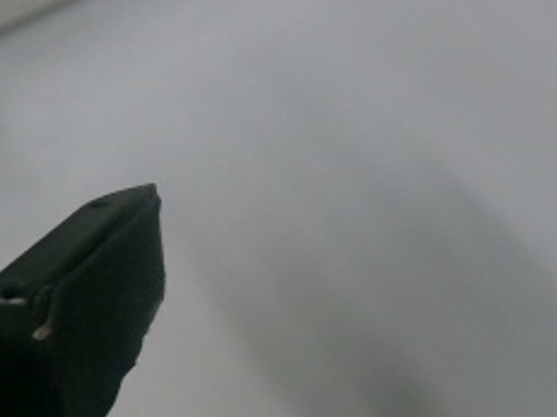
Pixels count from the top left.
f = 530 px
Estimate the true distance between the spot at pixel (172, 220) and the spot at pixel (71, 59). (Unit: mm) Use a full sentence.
The straight-line distance between the spot at pixel (172, 220) and the spot at pixel (71, 59) is 109 mm.

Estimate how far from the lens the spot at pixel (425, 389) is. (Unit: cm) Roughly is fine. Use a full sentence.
Measured from the camera, the spot at pixel (425, 389) is 20 cm away.

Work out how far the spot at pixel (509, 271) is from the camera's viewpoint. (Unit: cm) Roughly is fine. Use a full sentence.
Seen from the camera, the spot at pixel (509, 271) lies at a depth of 22 cm.

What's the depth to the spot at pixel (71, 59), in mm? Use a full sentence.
Relative to the camera, the spot at pixel (71, 59) sits at a depth of 276 mm.

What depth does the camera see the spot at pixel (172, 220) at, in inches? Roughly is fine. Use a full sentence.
The spot at pixel (172, 220) has a depth from the camera of 9 in.

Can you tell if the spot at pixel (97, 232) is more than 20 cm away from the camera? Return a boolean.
false

